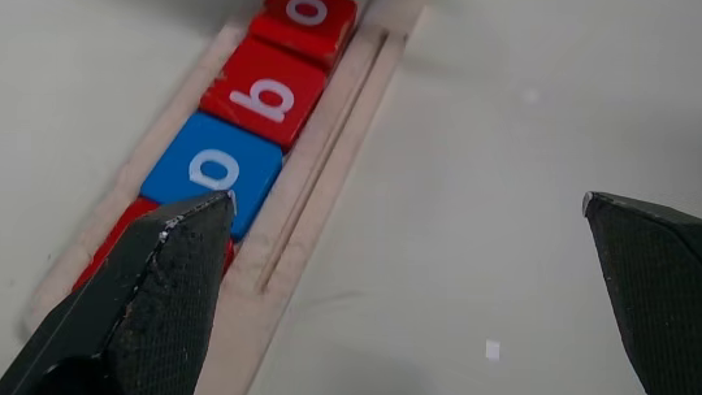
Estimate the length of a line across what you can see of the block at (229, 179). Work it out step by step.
Physical size ≈ 3.1 cm
Edge pixels: (166, 150), (264, 196)
Size in the image = √((264 − 166)² + (196 − 150)²) = 108 px
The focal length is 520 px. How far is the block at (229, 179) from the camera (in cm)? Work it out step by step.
Depth = focal length × physical size / size in the image = 520 × 3.1 / 108 = 14.9 cm
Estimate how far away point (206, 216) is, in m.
0.088
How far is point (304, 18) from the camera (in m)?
0.177
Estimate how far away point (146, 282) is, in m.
0.066
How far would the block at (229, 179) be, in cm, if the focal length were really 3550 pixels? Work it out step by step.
Depth = focal length × physical size / size in the image = 3550 × 3.1 / 108 = 101.9 cm
